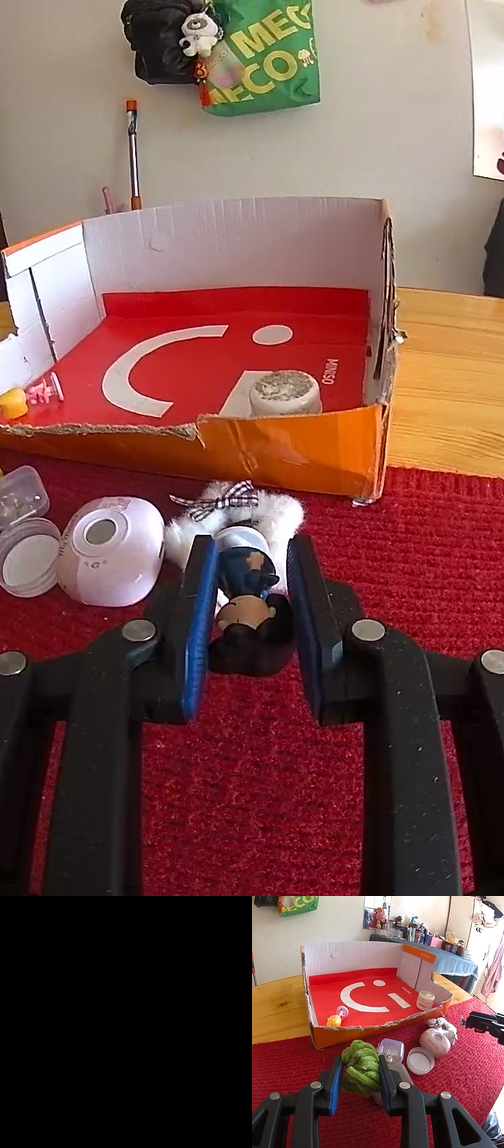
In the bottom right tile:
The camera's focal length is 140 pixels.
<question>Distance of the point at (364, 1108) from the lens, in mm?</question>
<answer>132 millimetres</answer>
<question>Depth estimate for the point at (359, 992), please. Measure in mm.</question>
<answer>311 millimetres</answer>
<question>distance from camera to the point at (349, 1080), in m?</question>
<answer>0.094 metres</answer>
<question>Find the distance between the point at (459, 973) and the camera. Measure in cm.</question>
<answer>110.3 centimetres</answer>
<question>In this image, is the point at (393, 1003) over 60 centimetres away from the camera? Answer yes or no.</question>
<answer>No</answer>
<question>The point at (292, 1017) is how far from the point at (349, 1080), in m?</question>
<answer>0.203 metres</answer>
